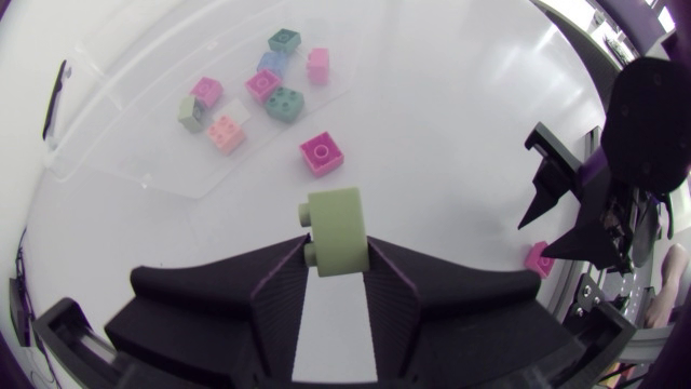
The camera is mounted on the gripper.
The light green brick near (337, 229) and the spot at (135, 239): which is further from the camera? The spot at (135, 239).
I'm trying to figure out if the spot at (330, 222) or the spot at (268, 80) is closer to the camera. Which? The spot at (330, 222).
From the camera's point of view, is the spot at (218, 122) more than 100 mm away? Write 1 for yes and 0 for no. 1
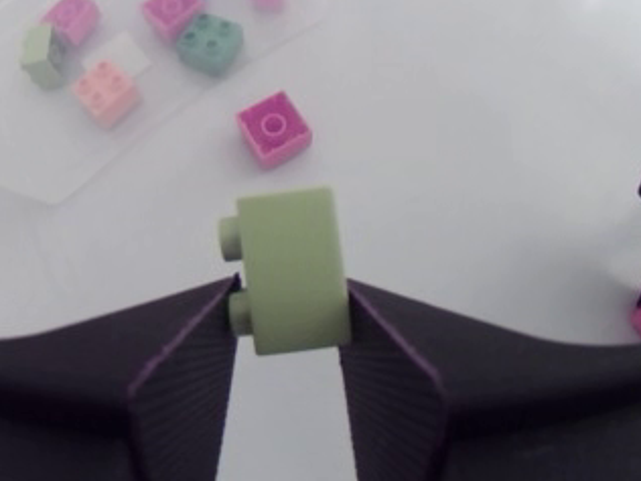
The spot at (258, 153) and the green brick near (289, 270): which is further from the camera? The spot at (258, 153).
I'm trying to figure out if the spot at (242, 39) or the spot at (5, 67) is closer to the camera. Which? The spot at (5, 67).
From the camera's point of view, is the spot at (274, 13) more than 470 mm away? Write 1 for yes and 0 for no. 0
